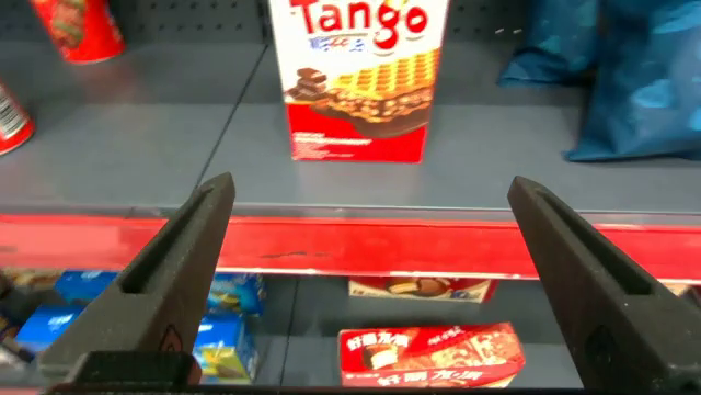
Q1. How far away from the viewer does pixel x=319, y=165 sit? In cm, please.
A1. 30.2 cm

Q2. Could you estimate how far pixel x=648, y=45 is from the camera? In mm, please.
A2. 253 mm

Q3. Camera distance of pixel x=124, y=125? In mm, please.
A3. 342 mm

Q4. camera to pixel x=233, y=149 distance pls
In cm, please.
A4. 31.6 cm

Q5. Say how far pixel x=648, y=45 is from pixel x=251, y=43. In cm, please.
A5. 42.5 cm

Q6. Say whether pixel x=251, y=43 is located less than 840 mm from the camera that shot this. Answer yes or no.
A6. yes

